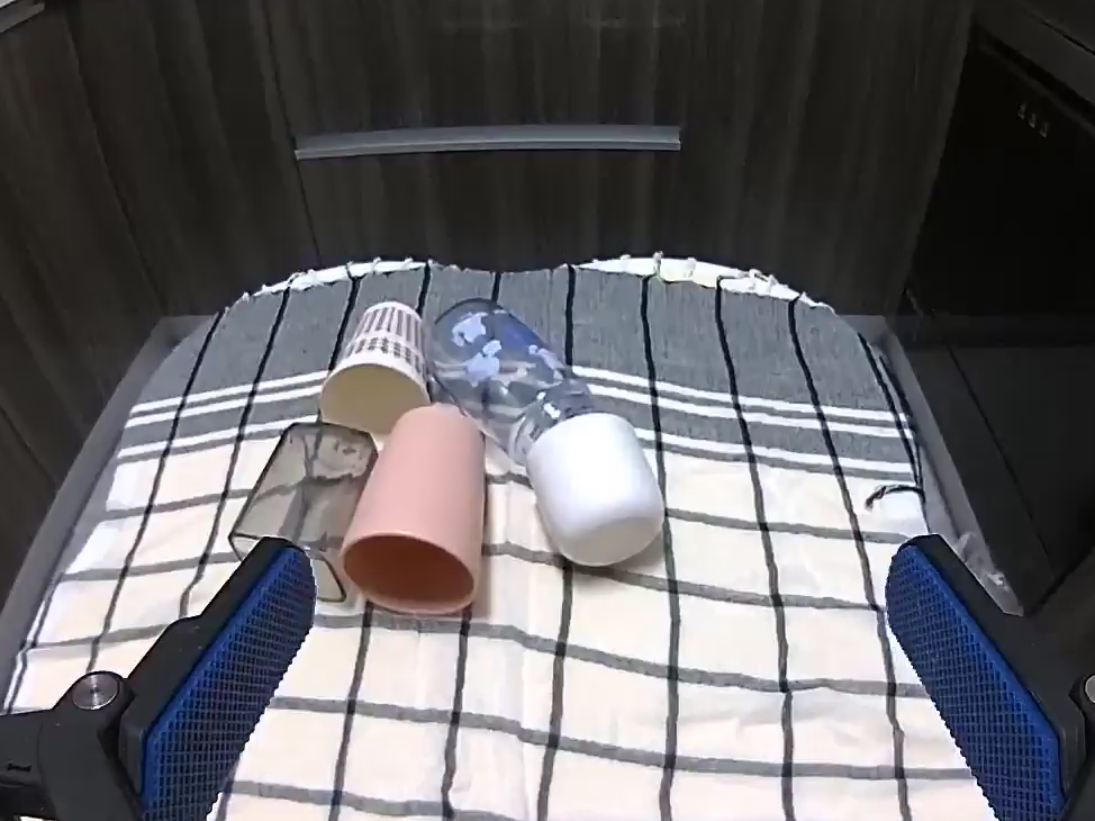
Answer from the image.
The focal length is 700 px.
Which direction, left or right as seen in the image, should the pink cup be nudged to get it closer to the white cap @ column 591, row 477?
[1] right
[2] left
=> 1
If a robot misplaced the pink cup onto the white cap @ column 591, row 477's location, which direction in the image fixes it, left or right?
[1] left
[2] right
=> 1
